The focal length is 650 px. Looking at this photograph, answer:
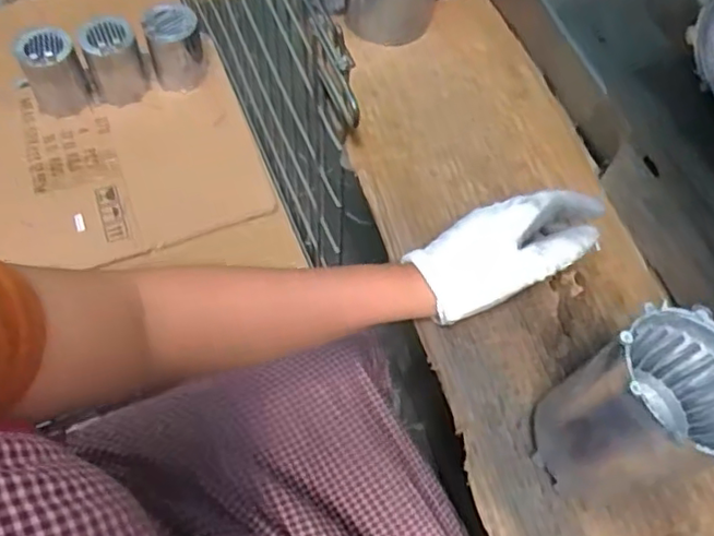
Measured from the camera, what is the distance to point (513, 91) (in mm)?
623

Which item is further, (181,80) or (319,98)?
(181,80)

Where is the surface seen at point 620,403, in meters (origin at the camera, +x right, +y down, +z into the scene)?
(0.154, 0.079, 0.391)

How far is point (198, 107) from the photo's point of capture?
1113 millimetres

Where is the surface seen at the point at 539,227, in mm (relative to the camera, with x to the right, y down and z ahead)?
(131, -29, 477)

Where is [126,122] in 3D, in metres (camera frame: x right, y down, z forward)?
(-0.389, -0.245, 1.084)

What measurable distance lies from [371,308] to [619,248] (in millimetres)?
230

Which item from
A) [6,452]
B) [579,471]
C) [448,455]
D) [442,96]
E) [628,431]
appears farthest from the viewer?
[448,455]

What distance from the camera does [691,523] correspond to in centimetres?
45.6

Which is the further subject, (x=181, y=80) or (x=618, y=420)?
(x=181, y=80)

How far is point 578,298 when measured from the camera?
0.536 meters

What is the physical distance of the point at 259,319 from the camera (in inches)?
17.23

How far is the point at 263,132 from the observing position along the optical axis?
989 millimetres

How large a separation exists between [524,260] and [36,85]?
882 mm

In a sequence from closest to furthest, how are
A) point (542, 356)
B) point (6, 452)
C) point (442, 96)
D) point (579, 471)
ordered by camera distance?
point (6, 452) < point (579, 471) < point (542, 356) < point (442, 96)

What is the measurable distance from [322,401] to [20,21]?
46.04 inches

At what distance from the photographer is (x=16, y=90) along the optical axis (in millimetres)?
1096

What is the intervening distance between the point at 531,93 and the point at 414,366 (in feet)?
2.076

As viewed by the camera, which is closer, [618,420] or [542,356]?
[618,420]

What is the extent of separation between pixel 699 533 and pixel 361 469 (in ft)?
0.974

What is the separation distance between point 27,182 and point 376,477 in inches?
28.63

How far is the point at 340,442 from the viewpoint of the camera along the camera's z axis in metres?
0.648

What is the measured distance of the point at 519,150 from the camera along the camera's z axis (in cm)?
60.7
